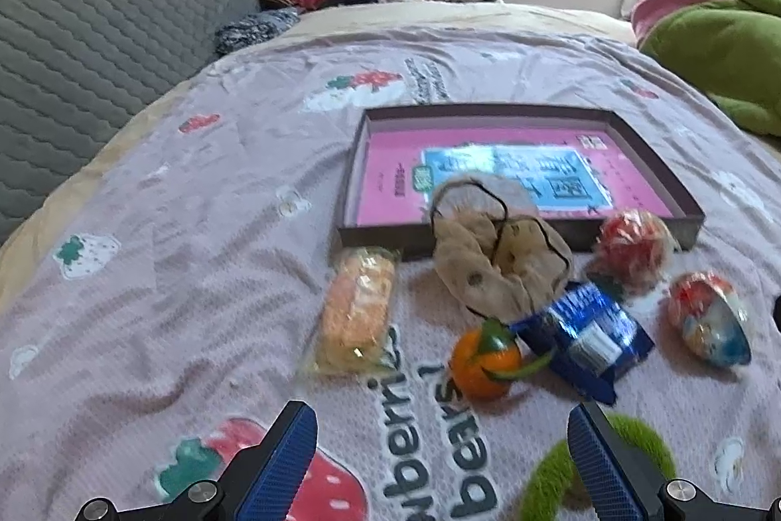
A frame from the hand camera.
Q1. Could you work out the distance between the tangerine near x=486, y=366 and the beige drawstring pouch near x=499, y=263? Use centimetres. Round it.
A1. Best guess: 8 cm.

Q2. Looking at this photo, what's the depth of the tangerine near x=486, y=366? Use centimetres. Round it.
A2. That's 20 cm.

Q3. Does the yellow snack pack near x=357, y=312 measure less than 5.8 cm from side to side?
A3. yep

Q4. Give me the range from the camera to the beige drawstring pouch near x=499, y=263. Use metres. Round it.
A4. It's roughly 0.26 m from the lens.

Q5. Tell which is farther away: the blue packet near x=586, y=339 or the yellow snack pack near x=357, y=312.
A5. Farther: the yellow snack pack

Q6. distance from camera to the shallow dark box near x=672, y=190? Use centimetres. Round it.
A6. That's 34 cm.

